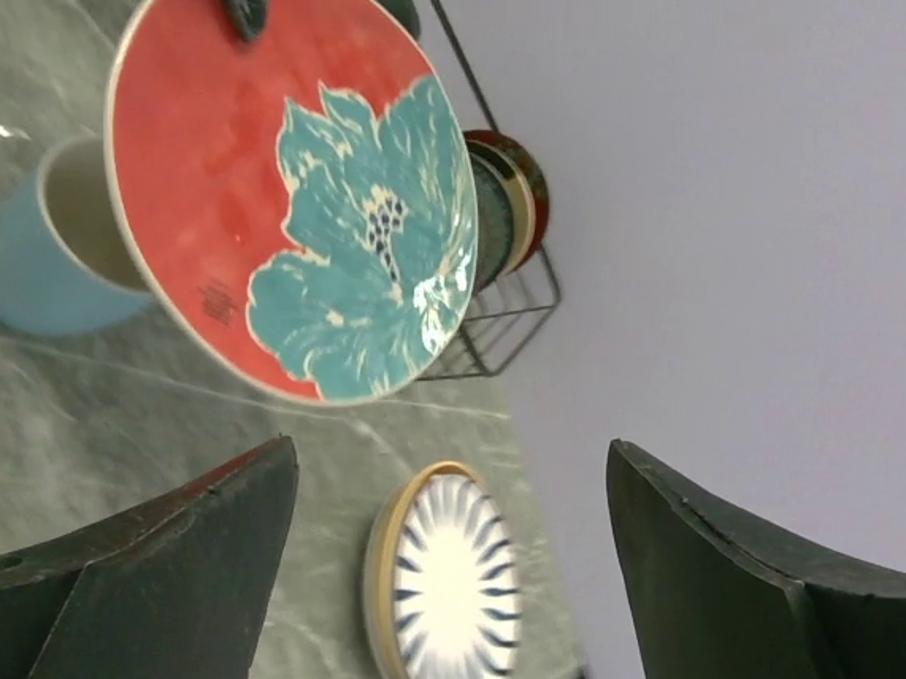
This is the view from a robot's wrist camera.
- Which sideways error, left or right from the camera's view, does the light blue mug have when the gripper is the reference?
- Left
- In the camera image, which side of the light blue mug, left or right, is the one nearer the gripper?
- Right
